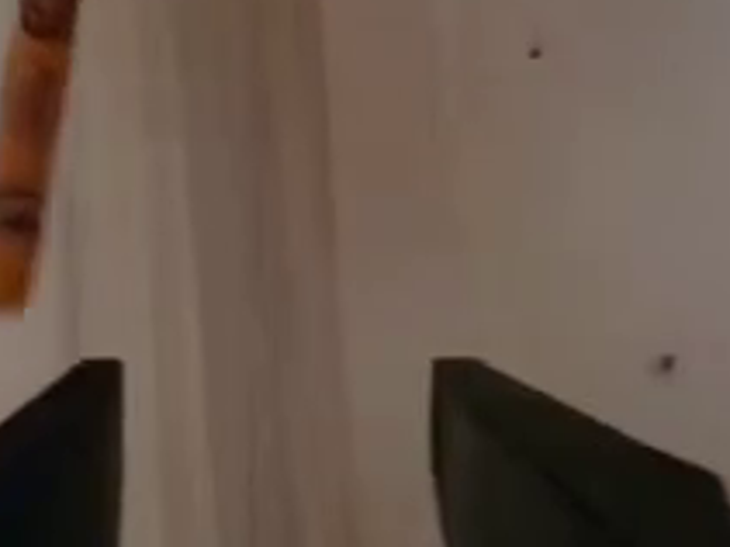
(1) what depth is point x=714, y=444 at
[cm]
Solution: Roughly 17.4 cm.
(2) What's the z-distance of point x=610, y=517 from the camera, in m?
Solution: Estimated at 0.076 m.
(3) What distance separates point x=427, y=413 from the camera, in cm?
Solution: Roughly 18.4 cm.
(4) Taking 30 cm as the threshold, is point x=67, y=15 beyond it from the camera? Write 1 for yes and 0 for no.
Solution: 0
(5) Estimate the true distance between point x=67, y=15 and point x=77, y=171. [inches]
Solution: Around 2.5 in, point to point.
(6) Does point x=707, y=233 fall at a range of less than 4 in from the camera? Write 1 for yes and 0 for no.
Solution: 0
